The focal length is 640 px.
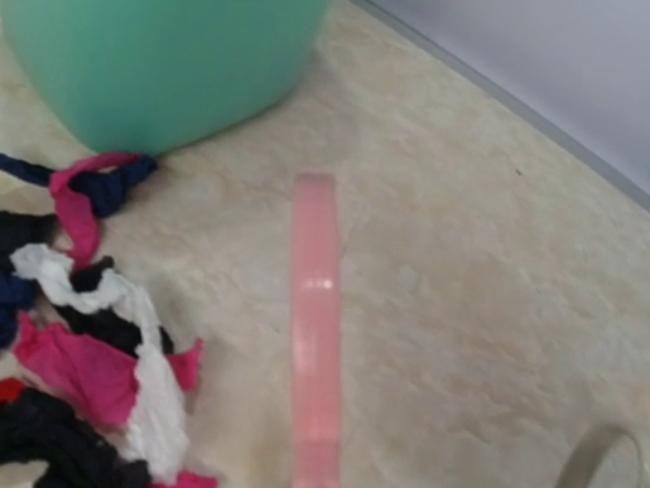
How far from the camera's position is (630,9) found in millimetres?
443

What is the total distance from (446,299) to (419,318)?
0.025 m

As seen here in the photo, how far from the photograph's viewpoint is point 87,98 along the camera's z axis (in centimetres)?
33.9

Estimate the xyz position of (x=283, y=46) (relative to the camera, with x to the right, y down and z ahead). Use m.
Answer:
(-0.025, -0.119, 0.375)

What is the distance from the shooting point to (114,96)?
0.332m

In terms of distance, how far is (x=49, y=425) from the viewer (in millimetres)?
265

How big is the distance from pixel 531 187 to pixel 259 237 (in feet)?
0.720

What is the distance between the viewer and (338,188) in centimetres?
42.5

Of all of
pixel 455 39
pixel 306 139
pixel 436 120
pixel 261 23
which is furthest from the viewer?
pixel 455 39

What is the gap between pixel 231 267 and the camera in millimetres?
373

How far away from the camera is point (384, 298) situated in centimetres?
39.1

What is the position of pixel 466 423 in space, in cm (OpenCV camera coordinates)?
(8.2, 10.3, 36.2)

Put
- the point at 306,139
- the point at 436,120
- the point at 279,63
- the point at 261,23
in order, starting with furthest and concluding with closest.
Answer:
the point at 436,120, the point at 306,139, the point at 279,63, the point at 261,23

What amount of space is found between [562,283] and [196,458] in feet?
0.899

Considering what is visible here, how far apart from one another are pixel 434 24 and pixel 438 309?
0.280 metres

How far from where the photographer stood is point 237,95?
1.268 ft

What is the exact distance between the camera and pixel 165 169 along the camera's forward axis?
0.395 metres

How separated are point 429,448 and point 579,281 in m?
0.177

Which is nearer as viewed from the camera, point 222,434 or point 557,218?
point 222,434

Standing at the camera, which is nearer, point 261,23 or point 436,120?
point 261,23

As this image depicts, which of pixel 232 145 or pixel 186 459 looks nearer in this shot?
pixel 186 459

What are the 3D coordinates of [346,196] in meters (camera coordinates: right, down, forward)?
(0.014, -0.032, 0.423)

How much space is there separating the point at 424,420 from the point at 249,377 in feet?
0.334
